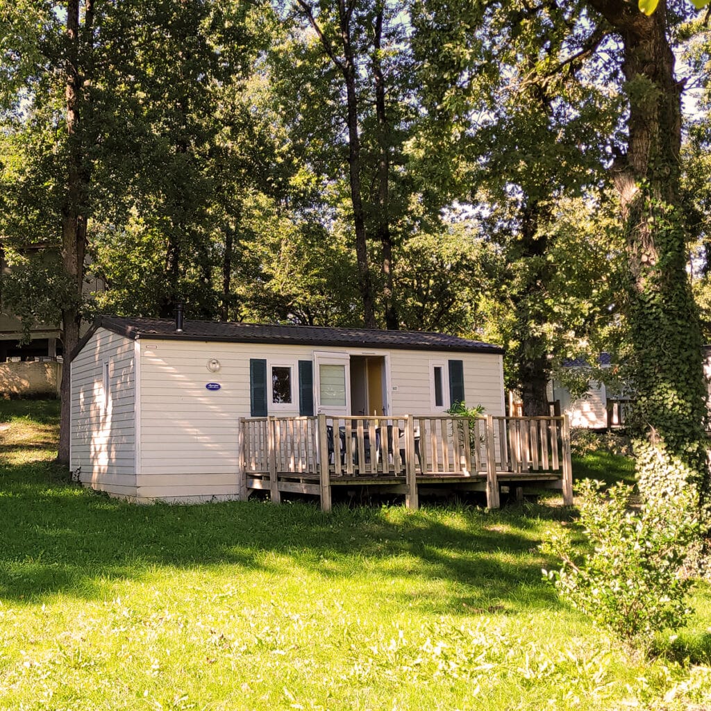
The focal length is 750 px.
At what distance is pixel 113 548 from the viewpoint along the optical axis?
9492mm

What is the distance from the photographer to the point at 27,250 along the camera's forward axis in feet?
84.5

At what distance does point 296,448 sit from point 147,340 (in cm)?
330

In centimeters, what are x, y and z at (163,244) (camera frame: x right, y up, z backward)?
(-624, 362, -2441)

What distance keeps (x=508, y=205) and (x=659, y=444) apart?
12.3 m

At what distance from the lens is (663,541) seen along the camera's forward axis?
5406 millimetres

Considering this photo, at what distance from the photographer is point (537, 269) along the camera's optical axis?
1581 centimetres

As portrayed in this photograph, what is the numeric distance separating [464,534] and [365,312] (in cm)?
1174

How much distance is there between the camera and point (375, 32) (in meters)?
23.6

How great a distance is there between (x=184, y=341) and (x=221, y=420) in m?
1.61

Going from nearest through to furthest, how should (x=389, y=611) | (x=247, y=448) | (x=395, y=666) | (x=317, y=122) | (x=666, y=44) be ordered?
(x=395, y=666), (x=389, y=611), (x=666, y=44), (x=247, y=448), (x=317, y=122)

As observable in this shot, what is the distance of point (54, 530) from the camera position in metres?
10.5

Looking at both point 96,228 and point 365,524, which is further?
point 96,228

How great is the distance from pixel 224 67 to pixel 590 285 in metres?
12.0

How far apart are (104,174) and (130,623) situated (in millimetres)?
13791

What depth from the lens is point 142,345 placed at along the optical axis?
13359 mm

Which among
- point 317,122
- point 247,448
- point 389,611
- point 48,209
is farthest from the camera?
point 317,122

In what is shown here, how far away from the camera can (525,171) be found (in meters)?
12.5

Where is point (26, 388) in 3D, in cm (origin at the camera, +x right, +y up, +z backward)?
(-1124, -113, -2564)

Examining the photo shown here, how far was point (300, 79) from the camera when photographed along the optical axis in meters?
23.5

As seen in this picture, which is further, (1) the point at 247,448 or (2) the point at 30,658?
(1) the point at 247,448

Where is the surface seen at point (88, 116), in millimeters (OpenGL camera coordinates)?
(-6280, 5610, -17672)

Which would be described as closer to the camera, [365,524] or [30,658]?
[30,658]
